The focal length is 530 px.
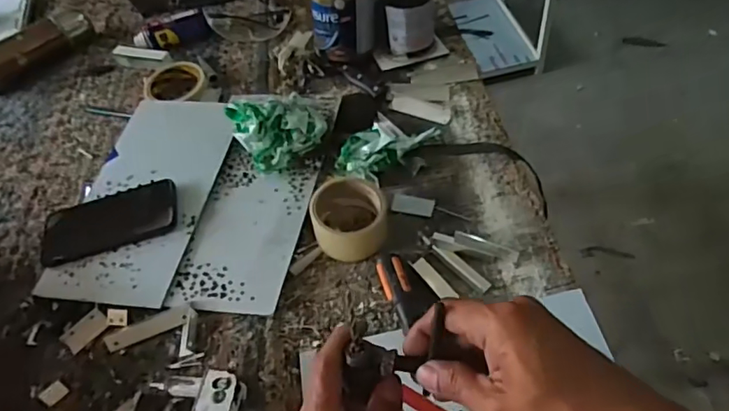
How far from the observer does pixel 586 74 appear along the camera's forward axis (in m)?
2.194

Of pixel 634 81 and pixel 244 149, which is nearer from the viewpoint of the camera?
pixel 244 149

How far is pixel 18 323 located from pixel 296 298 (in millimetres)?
331

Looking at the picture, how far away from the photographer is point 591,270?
1.663 m

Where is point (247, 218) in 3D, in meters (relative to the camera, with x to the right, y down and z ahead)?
(-0.142, 0.016, 0.655)

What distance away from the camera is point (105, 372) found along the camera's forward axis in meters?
0.568

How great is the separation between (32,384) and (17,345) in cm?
4.7

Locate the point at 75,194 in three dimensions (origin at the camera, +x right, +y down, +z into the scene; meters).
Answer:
(-0.397, -0.015, 0.749)

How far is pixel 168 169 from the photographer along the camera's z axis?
0.714m

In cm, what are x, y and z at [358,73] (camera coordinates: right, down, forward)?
(-0.9, -20.6, 83.0)

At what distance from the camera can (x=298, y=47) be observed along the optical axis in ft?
2.944

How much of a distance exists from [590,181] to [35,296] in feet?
5.998

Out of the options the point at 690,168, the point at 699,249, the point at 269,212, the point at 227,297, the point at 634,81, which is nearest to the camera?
the point at 227,297

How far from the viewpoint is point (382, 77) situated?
32.15 inches

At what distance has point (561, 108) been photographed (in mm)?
2099

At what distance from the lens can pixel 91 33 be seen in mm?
972

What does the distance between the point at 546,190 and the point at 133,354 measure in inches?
67.28

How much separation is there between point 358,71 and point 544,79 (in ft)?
5.230

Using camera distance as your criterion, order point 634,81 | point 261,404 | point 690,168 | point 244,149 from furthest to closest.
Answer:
point 634,81 → point 690,168 → point 244,149 → point 261,404

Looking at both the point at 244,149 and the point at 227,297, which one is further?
the point at 244,149

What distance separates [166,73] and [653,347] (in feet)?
4.848

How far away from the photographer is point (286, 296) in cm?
59.6

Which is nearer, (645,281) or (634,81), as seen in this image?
(645,281)
